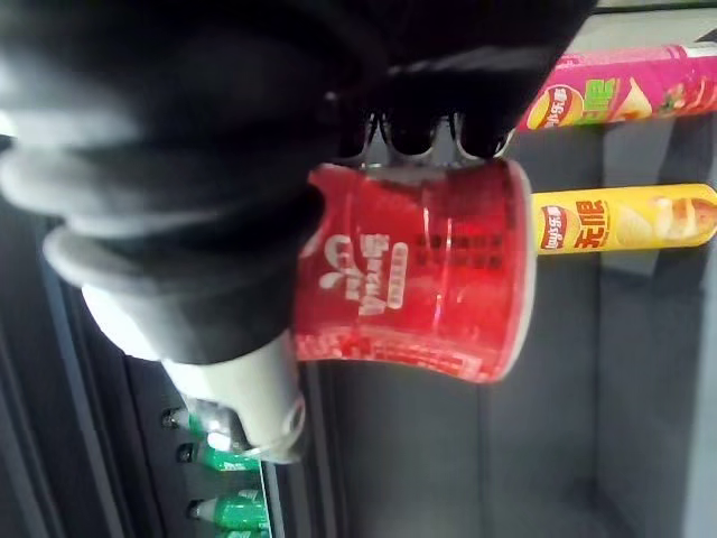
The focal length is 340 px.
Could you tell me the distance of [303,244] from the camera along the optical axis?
0.219 ft

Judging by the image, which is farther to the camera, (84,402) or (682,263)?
(84,402)

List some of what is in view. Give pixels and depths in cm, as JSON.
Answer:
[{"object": "red chips cup", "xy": [427, 280], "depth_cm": 8.9}]

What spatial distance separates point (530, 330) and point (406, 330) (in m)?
0.584

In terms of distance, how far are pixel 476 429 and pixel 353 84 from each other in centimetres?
68.6

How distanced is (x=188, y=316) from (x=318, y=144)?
1.48 inches

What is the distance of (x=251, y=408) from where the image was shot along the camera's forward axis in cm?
7.6

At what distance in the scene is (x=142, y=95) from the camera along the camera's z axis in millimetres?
40

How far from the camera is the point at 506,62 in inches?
2.71

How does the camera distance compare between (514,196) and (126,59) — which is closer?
(126,59)

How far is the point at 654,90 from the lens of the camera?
1.040 ft

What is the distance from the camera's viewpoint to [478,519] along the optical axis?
0.653m

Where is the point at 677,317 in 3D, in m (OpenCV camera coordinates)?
(0.391, 0.043, 0.402)

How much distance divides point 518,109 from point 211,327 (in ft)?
0.295

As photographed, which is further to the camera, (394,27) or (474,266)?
(474,266)

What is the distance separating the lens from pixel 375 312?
90 mm

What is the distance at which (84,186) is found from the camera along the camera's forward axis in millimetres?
46

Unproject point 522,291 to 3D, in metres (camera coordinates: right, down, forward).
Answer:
(0.044, 0.003, 0.086)
